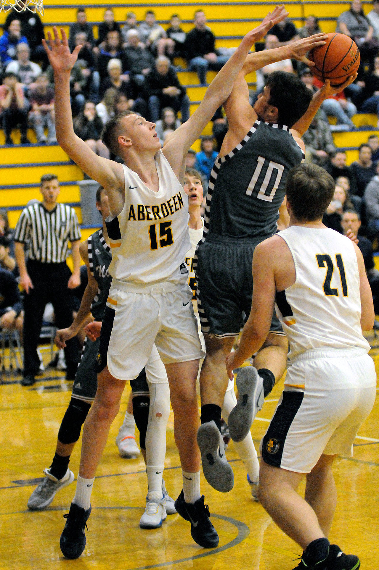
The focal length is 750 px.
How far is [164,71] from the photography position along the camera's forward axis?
13.4 m

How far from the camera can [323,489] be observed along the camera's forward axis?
10.8 ft

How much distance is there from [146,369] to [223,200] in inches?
48.8

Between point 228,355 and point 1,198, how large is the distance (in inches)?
356

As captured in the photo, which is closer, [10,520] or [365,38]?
[10,520]

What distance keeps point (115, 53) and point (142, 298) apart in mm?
10710

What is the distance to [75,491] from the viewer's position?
4.88 m

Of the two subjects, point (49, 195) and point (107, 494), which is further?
point (49, 195)

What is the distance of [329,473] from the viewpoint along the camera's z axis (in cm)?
333

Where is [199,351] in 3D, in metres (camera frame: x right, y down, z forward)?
(0.05, 0.34, 3.81)

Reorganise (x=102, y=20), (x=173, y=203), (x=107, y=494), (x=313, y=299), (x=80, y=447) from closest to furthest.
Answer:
(x=313, y=299)
(x=173, y=203)
(x=107, y=494)
(x=80, y=447)
(x=102, y=20)

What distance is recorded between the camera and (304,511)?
2.94m

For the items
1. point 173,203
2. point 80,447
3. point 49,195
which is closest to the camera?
point 173,203

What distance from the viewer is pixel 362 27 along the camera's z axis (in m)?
16.0

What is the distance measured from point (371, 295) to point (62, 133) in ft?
5.07

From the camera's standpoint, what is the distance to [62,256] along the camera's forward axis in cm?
901

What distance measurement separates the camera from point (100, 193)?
470 centimetres

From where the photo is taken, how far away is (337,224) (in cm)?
1066

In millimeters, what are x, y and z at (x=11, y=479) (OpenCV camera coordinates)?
(-1205, 1322, 5121)

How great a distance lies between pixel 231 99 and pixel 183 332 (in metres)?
1.24

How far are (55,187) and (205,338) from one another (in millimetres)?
5434

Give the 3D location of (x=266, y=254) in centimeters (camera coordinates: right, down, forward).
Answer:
(32, -13, 310)
